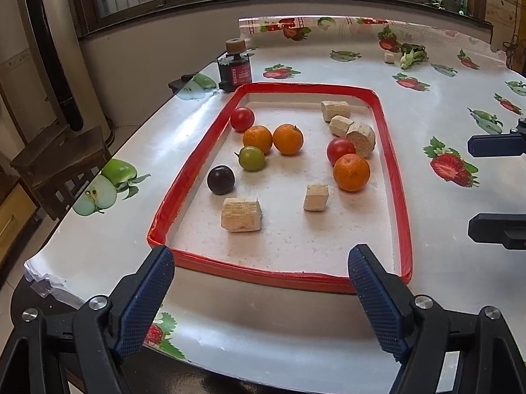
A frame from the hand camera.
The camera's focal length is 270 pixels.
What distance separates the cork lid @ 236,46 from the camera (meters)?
approx. 0.41 meters
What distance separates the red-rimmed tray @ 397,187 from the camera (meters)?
approx. 0.22 meters
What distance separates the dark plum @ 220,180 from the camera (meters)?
approx. 0.26 meters
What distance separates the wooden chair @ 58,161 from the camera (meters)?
approx. 0.96 meters
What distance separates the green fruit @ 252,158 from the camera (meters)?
approx. 0.28 meters
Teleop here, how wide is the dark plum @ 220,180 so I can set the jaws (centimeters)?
approx. 3 centimeters
